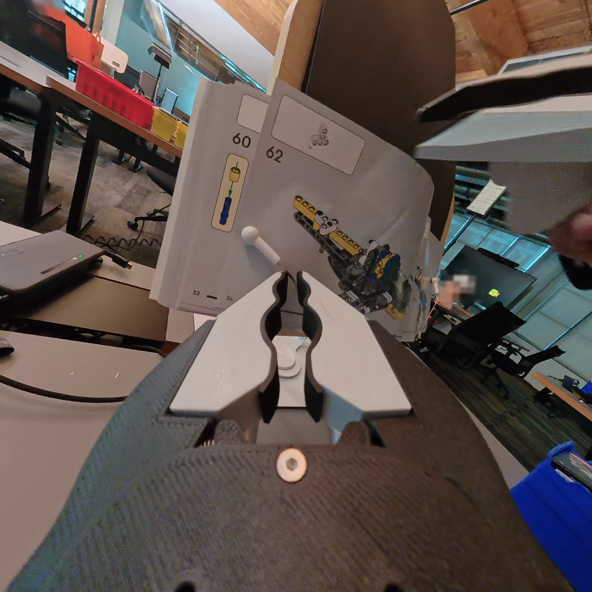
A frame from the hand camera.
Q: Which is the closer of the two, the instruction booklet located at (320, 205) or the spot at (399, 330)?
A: instruction booklet located at (320, 205)
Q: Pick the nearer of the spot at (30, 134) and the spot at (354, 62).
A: spot at (354, 62)
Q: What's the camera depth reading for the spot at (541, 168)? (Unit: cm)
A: 11.1
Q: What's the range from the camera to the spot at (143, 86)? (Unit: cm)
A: 366.7
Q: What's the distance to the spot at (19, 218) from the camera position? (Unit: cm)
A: 135.4
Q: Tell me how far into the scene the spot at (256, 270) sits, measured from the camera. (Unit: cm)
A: 15.2
